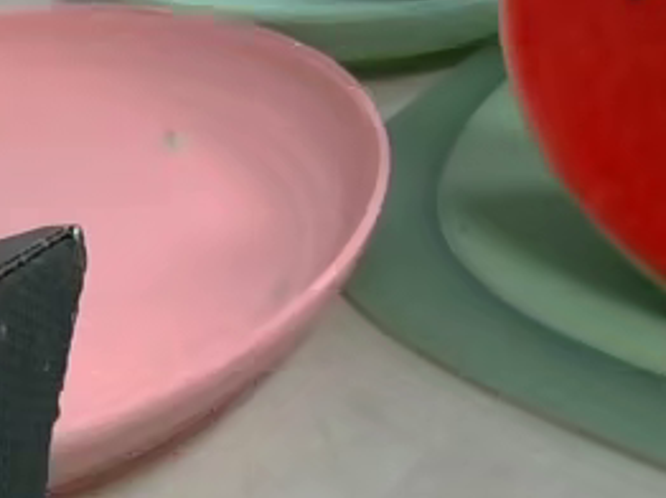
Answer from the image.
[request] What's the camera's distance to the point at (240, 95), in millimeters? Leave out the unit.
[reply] 271
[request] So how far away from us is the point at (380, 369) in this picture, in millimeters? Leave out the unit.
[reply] 195
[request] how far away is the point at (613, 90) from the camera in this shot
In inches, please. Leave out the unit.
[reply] 7.7
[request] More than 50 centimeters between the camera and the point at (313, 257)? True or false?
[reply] false
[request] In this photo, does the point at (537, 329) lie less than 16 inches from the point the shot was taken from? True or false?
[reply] true
